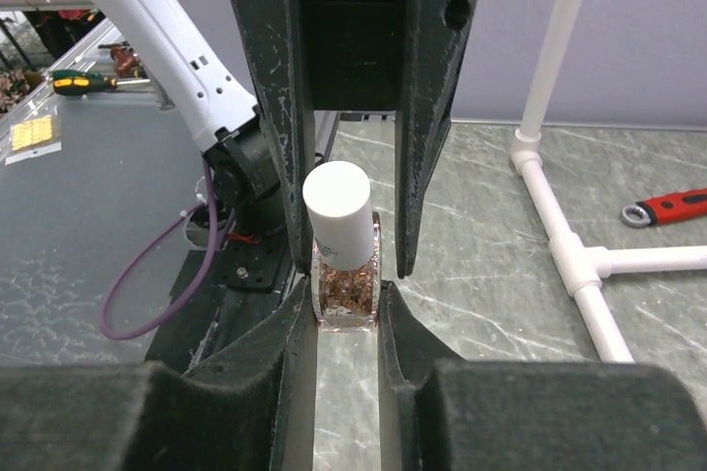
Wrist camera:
How does the white cap at [336, 185] compare with the pipe at [547, 69] in distance from the camera? Answer farther or closer. -> Closer
The pipe at [547, 69] is where the white cap at [336, 185] has to end up. Which way does it move, left or right? -> Right
On the screen, which way vertically is the white cap at [336, 185] from the pipe at [547, 69]? Up or down? -> Down
